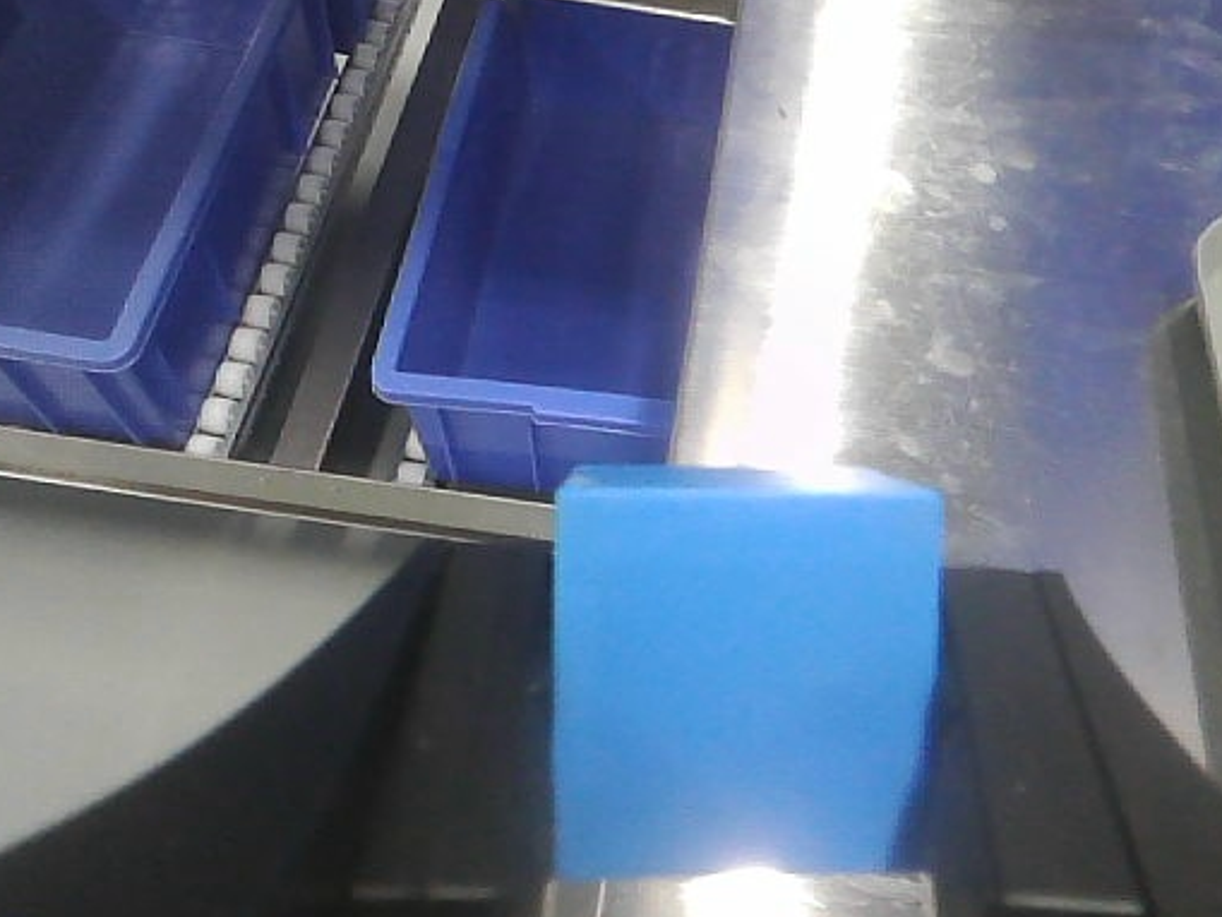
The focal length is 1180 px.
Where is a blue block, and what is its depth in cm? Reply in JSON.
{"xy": [750, 615], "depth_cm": 10.0}
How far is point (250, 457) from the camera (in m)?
1.038
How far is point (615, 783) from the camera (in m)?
0.101
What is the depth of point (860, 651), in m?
0.101
